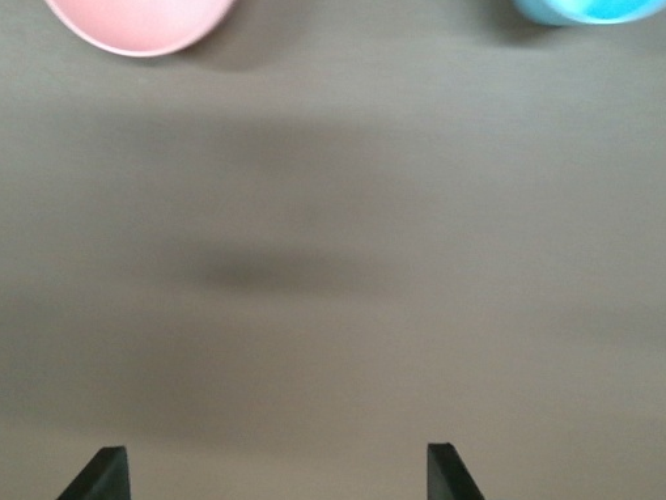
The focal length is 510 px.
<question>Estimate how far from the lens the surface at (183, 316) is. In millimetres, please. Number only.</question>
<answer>408</answer>
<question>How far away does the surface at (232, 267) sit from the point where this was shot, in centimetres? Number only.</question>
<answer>39.3</answer>
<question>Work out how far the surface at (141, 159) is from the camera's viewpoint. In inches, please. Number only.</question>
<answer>14.8</answer>
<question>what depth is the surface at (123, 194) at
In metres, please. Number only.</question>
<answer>0.385</answer>
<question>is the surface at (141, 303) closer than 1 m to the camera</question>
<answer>Yes</answer>
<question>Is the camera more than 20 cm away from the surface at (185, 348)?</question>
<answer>Yes</answer>
